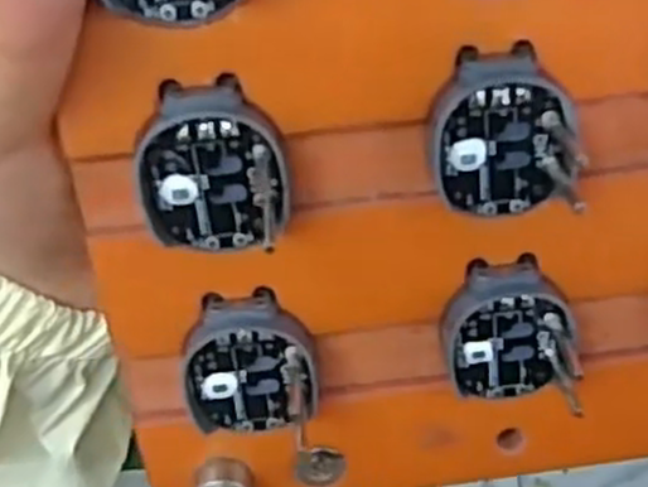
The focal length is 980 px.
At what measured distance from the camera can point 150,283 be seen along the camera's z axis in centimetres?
18.6

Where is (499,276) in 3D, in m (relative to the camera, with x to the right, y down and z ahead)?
(0.033, 0.006, 0.184)

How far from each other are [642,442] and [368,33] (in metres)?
0.106

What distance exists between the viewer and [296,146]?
17.8cm

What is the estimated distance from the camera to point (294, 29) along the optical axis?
6.51 inches

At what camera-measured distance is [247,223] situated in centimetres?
17.7

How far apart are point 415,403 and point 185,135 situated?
0.072 metres

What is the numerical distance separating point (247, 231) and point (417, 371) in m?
0.047

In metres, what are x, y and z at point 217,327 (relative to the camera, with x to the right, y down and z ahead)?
(-0.020, 0.016, 0.184)

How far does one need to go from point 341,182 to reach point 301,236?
12 mm

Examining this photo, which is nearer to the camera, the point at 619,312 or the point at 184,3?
the point at 184,3

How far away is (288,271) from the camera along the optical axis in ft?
0.608

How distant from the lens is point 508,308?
187mm

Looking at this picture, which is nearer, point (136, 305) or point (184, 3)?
point (184, 3)

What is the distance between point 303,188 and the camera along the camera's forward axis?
18.1 centimetres

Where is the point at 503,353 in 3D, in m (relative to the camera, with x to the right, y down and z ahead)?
(0.036, 0.022, 0.192)

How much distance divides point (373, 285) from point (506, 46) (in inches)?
1.99

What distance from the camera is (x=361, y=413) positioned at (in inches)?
7.84

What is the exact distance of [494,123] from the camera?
0.563 ft

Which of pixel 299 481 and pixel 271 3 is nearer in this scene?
pixel 271 3
